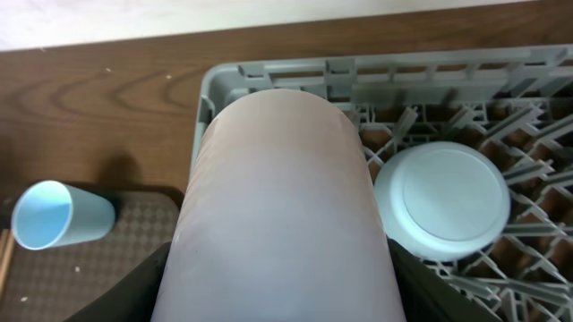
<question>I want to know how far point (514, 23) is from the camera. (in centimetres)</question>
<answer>about 38.0cm</answer>
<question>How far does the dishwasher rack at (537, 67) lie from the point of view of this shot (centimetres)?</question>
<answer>about 28.4cm</answer>
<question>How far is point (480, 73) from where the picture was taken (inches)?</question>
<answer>about 11.8in</answer>
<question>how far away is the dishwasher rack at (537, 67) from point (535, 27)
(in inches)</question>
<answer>about 5.6in</answer>
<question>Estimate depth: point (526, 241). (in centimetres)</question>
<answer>about 30.3cm</answer>
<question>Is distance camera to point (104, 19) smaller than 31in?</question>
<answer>yes</answer>
